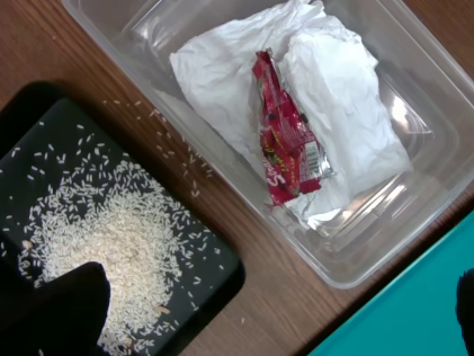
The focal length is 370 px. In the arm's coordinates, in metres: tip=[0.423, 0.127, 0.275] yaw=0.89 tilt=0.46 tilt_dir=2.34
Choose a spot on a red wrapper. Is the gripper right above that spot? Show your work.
Red wrapper: pixel (292, 149)
Where the gripper would land: (269, 194)
Offset right in the picture: about 0.020 m
Offset up in the picture: about 0.038 m
Picture right, in the arm's axes = (cos(yaw), sin(yaw)) = (cos(0.89), sin(0.89)) = (0.629, 0.777)
Picture up, in the arm's axes = (-sin(yaw), cos(yaw)) = (-0.777, 0.629)
Move = offset right * picture right + offset up * picture up = 0.020 * (0.629, 0.777) + 0.038 * (-0.777, 0.629) = (-0.017, 0.039) m
New position = tip + move = (0.423, 0.127) + (-0.017, 0.039) = (0.406, 0.166) m
Length of the move = sqrt((-0.017)^2 + 0.039^2) = 0.043 m
Lined up (within 0.02 m)? 0.043 >= 0.02, so no
